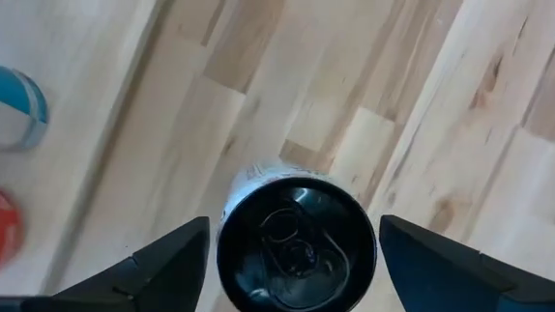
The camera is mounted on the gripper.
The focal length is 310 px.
How close are the fingertips to the can located at (1, 100), distance-wise? (Unit: cm) 16.4 cm
